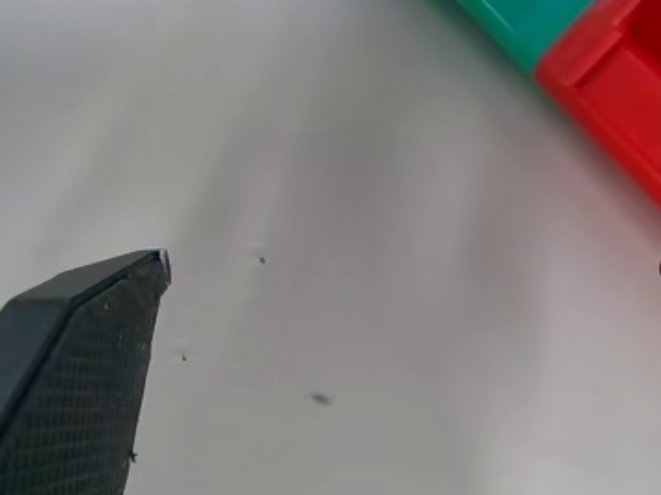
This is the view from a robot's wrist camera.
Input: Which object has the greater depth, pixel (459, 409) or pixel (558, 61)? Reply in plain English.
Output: Pixel (558, 61).
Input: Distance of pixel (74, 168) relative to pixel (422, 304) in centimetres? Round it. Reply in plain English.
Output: It comes to 11 centimetres.
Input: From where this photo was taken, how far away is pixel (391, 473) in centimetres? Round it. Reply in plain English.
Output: Around 17 centimetres.
